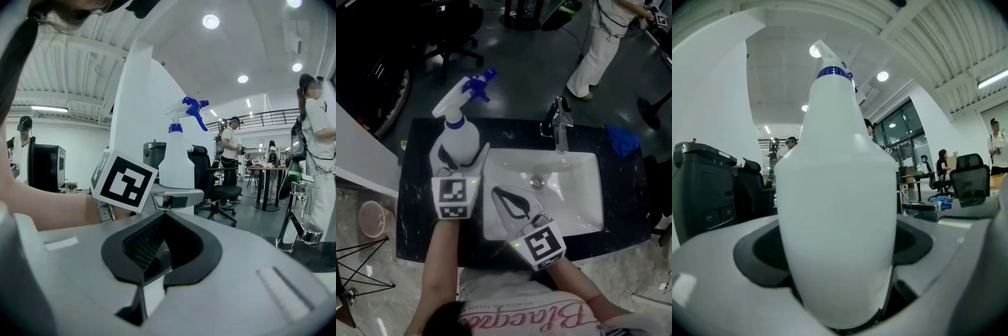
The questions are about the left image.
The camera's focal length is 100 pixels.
what is distance of the point at (150, 179) to the camera
Measure in feet. Tell me briefly. About 0.4 feet.
what is distance of the point at (200, 90) to the camera
Measure in feet. Tell me briefly. About 15.5 feet.
what is distance of the point at (255, 144) to the camera
Measure in feet. Tell me briefly. About 12.8 feet.
what is distance of the point at (88, 208) to the camera
Measure in feet. Tell me briefly. About 0.4 feet.
